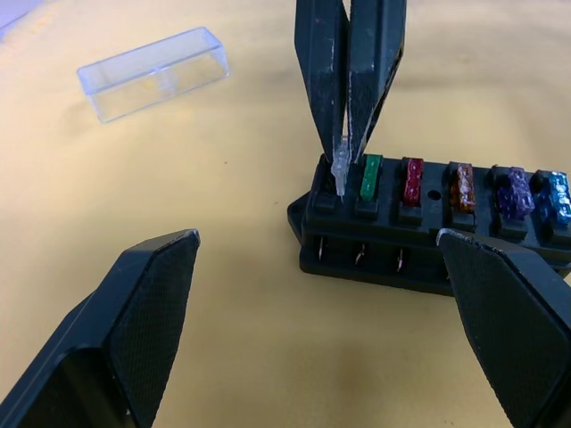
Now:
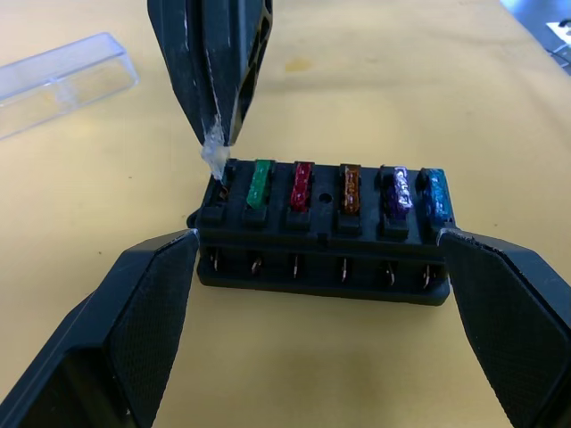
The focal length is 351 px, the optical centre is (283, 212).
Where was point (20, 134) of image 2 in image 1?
[125, 117]
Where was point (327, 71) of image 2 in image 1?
[418, 70]
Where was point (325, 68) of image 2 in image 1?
[415, 67]
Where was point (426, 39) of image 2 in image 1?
[524, 40]
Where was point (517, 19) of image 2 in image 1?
out of view
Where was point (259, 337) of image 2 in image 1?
[353, 325]
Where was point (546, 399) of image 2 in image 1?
on the gripper
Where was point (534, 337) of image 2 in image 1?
on the gripper
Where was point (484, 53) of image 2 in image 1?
out of view
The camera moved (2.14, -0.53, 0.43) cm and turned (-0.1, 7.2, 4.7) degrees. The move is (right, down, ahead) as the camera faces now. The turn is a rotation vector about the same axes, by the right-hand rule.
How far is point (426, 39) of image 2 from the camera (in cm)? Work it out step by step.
Same point in image 1: (524, 40)
Lens distortion: too large to triangulate
Depth ≈ 24.2 cm
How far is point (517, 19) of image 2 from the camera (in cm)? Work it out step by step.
Same point in image 1: out of view, so can't triangulate
Depth ≈ 25.6 cm
